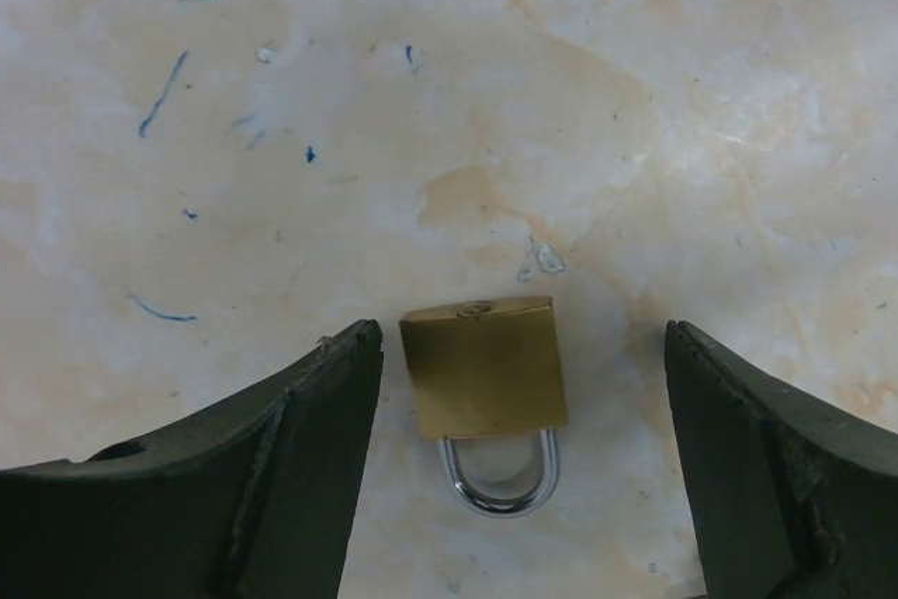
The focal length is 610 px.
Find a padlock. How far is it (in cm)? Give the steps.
Position in the image: (481, 345)
Opposite edges: (417, 419), (563, 399)
Size in the image = √((563 - 417)² + (419 - 399)²) = 147 px
Physical size ≈ 3.7 cm
Distance = focal length · physical size / size in the image = 610 · 3.7 / 147 = 15.4 cm
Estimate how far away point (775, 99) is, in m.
0.140
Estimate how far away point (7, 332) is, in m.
0.162
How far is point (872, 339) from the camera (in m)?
0.150
